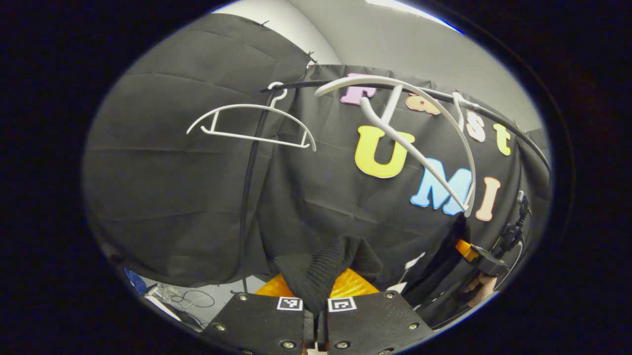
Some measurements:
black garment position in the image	column 321, row 271
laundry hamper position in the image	Laundry hamper not visible.
